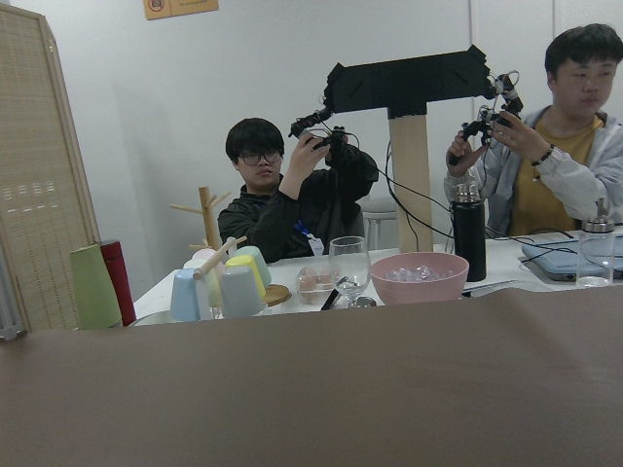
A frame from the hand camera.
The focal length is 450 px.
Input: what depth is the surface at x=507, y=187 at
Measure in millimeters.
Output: 1567
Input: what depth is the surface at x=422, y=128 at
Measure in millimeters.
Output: 1231
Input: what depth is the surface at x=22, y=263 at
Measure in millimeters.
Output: 1549
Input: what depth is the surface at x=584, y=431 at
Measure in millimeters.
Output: 403
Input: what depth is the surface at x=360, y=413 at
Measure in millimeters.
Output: 471
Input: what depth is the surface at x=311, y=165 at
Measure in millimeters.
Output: 1246
